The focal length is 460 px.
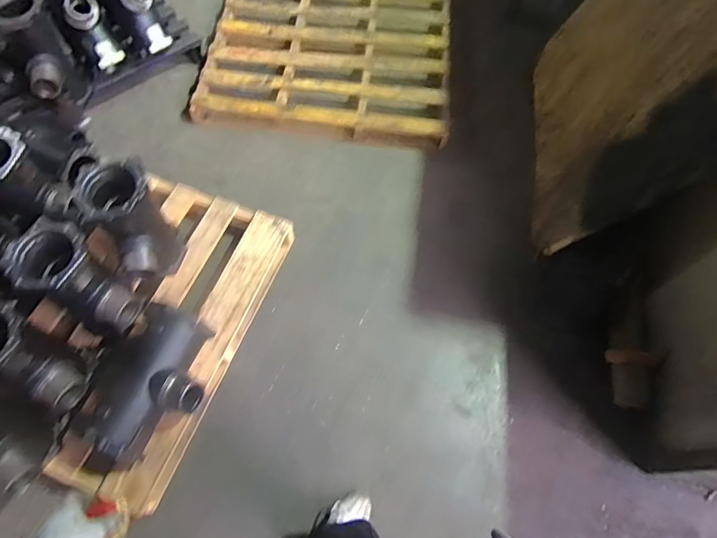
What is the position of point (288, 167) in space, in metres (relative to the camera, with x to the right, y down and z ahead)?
(-0.291, -0.422, 1.884)

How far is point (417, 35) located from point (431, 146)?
2.050 ft

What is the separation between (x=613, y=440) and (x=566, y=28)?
5.307 ft

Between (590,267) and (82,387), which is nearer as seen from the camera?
(82,387)

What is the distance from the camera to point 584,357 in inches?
61.90

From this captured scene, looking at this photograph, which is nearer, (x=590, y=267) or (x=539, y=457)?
(x=539, y=457)

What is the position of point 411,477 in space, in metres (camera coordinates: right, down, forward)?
(0.158, 0.636, 1.418)

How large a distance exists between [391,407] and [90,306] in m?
0.963

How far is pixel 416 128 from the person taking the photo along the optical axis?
74.94 inches

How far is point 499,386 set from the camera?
5.081ft

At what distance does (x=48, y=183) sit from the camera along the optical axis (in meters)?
1.426

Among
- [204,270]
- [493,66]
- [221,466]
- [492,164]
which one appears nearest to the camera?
[221,466]

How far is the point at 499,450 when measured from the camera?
1464mm

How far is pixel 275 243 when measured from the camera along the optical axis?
5.247 feet

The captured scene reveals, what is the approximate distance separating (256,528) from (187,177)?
1.323m

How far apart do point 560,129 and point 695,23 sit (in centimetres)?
49.9

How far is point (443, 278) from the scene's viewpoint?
1757 mm

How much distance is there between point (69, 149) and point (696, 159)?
1.901 m

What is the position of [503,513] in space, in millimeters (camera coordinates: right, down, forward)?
(417, 710, 1371)

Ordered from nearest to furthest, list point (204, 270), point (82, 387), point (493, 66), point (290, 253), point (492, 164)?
point (82, 387) < point (204, 270) < point (290, 253) < point (492, 164) < point (493, 66)

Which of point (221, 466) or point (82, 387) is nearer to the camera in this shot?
point (82, 387)

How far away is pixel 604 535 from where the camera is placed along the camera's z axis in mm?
1364

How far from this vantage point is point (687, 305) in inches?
55.07
